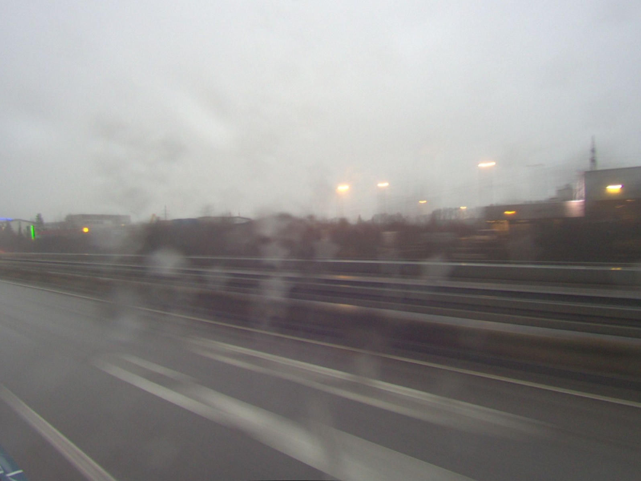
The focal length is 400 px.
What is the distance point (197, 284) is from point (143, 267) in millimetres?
3219

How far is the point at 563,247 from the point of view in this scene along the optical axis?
18.3 m

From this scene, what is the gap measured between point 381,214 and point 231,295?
1847cm

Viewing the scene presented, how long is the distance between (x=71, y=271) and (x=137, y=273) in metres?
5.12

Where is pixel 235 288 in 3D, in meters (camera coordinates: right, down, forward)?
(-1.84, 1.02, 8.59)

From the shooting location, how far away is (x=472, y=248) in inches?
844

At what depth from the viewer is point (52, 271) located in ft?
50.9

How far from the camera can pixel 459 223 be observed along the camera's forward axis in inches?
838

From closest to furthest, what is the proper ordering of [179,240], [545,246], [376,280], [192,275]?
[376,280] → [192,275] → [545,246] → [179,240]

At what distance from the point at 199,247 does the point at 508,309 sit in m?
30.6

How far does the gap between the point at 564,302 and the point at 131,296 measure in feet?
34.0

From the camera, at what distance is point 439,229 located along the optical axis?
21.5 m

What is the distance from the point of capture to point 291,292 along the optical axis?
7617 millimetres

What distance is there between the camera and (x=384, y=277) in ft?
22.0

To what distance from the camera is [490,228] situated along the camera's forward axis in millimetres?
22306

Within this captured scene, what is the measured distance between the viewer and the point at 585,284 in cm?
499

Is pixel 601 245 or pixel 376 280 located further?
pixel 601 245

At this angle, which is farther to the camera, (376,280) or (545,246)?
(545,246)

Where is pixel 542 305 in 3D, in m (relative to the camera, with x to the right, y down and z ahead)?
(2.73, 0.77, 5.08)

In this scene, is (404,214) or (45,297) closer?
(45,297)

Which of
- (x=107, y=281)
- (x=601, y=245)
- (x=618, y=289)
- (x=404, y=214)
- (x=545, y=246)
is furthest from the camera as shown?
(x=404, y=214)

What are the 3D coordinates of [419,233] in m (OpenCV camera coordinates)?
(5.67, -0.41, 23.41)

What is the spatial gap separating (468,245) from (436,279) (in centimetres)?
1628
